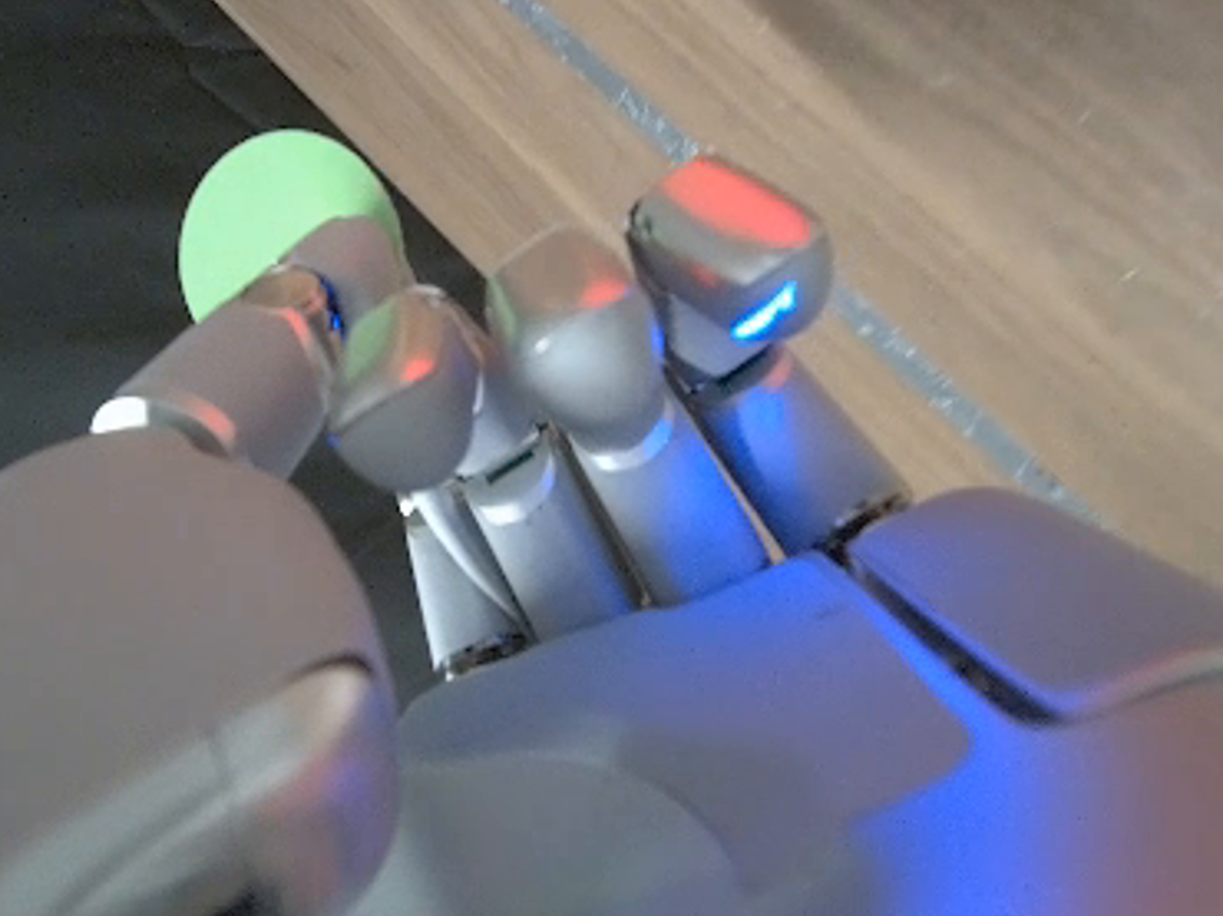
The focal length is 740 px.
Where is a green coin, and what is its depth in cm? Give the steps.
Pixel: (285, 183)
Opposite edges: (179, 244), (375, 175)
Size in the image = √((375 − 179)² + (244 − 175)²) = 208 px
Real size ≈ 3.6 cm
Depth = focal length × real size ÷ size in the image = 740 × 3.6 ÷ 208 = 12.8 cm
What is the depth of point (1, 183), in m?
0.60
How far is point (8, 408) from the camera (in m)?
0.55
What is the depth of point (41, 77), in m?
0.62
